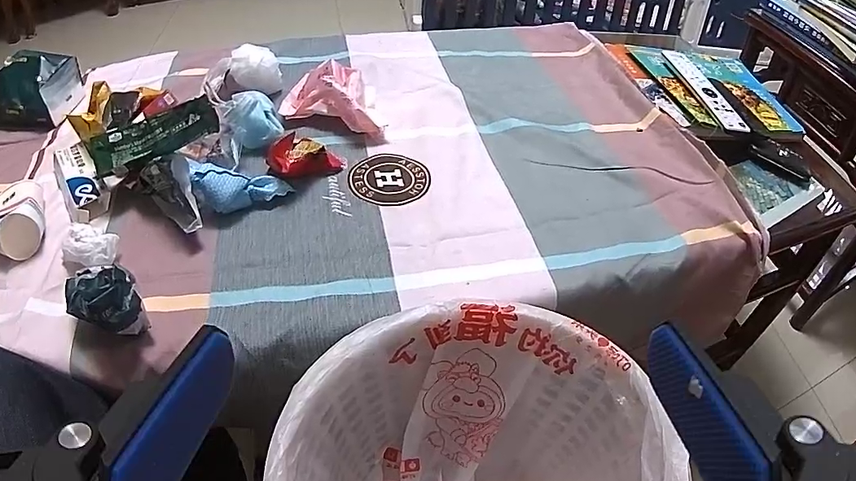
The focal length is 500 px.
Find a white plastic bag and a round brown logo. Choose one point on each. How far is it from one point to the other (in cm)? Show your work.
White plastic bag: at (480, 477), depth: about 43.3 cm
Round brown logo: at (389, 180), depth: about 50.4 cm
Difference in the image plane: about 30.6 cm
Depth difference = 50.4 - 43.3 = 7.1 cm
Distance = sqrt(difference in the image plane^2 + depth difference^2) = sqrt(30.6^2 + 7.1^2) = 31.4 cm
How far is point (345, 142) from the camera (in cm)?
54.8
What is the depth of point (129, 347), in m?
0.321
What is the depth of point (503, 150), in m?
0.558
